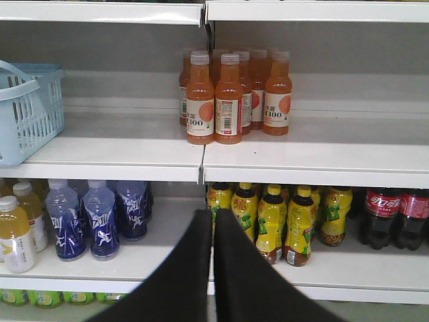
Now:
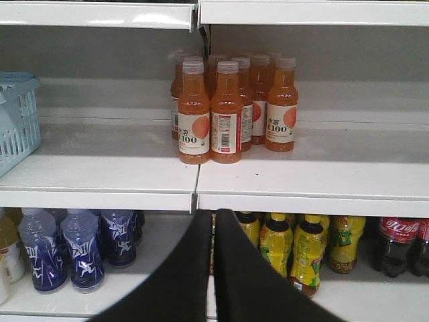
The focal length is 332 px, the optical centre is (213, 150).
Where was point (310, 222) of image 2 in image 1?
[302, 196]
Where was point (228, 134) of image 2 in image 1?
[230, 118]
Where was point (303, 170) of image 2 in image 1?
[296, 150]
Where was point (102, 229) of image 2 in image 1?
[118, 205]
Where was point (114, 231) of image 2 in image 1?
[128, 206]
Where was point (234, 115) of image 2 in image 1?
[236, 101]
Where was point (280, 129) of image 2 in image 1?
[276, 115]
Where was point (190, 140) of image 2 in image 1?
[197, 123]
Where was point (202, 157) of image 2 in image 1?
[207, 138]
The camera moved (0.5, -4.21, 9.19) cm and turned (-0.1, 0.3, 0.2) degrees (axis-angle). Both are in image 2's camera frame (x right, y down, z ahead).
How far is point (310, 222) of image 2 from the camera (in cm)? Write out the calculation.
Match in image 1: (302, 196)
Lens distortion: small
Without the rotation = (302, 196) rotated by (0.1, -0.3, -0.2) degrees = (300, 195)
Shift in y = 195 - 222 = -27 px
Pixels from centre = 195 - 150 = 45 px
Depth = (focal length * move down - pixels from centre * move ahead) / shift = (332 * (-4.21) - 45 * 9.19) / (-27) = (-1397.72 - 413.55) / (-27) = -1811.27 / (-27) = 67.1 cm
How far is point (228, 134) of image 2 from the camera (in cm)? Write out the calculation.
Match in image 1: (230, 118)
Lens distortion: small
Without the rotation = (230, 118) rotated by (0.1, -0.3, -0.2) degrees = (228, 117)
Shift in y = 117 - 134 = -17 px
Pixels from centre = 117 - 150 = -33 px
Depth = (focal length * move down - pixels from centre * move ahead) / shift = (332 * (-4.21) - (-33) * 9.19) / (-17) = (-1397.72 - (-303.27)) / (-17) = -1094.45 / (-17) = 64.4 cm
